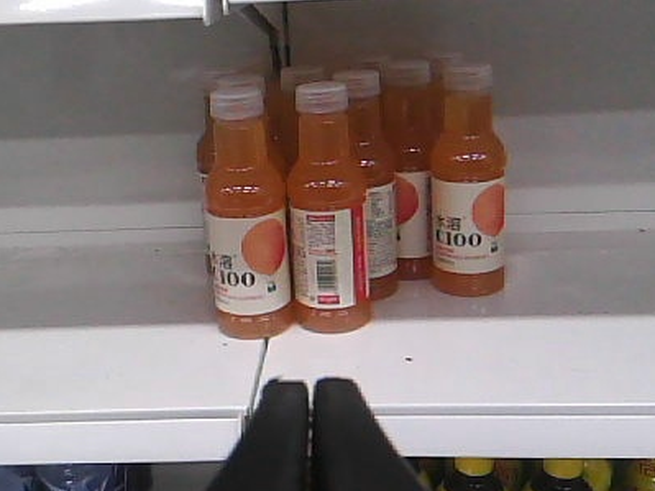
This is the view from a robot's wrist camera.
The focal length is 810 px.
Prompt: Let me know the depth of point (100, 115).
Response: 835 mm.

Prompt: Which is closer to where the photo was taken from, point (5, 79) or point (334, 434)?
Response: Point (334, 434).

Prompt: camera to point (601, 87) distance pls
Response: 803 mm.

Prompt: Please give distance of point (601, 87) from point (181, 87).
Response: 417 mm.

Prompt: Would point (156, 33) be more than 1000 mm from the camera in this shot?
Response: No.

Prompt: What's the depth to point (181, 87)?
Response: 824 mm.

